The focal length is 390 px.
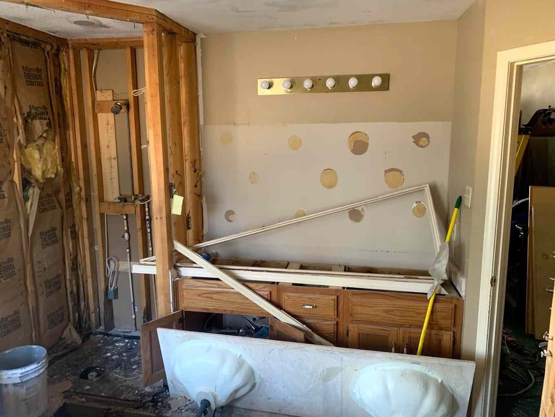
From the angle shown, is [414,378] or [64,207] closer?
[414,378]

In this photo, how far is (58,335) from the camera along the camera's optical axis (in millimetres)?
3121

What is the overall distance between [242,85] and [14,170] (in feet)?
5.49

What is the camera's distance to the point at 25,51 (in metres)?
2.74

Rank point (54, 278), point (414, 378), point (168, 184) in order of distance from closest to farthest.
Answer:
1. point (414, 378)
2. point (168, 184)
3. point (54, 278)

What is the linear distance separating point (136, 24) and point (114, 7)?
34cm

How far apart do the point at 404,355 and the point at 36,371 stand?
2.13 m

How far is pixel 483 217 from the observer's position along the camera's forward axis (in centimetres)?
206

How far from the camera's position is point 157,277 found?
263cm

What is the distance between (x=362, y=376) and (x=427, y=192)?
1.23 m

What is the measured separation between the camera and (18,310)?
2707 millimetres

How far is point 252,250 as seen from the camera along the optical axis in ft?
9.95

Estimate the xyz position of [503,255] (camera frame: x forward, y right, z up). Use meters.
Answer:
(2.05, 1.18, -0.25)

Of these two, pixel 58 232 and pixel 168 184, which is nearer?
pixel 168 184

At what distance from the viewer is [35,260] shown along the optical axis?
9.40 ft

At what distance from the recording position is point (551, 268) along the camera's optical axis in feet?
11.0

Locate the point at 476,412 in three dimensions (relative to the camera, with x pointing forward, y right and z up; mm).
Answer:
(2240, 1138, -1161)

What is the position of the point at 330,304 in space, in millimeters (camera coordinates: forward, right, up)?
(2430, 330, -592)

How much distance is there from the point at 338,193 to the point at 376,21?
116 centimetres

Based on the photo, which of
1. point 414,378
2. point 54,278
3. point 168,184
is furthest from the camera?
point 54,278

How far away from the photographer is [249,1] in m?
2.20

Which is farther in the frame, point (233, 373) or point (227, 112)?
point (227, 112)

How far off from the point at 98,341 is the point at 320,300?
78.2 inches
